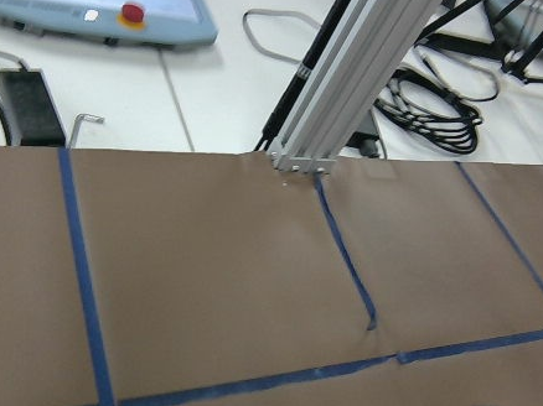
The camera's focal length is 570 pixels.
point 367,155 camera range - 795 mm
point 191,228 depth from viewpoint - 502 mm
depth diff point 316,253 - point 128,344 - 131 mm
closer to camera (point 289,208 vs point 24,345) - Point 24,345
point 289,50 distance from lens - 914 mm
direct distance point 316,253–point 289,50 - 471 mm
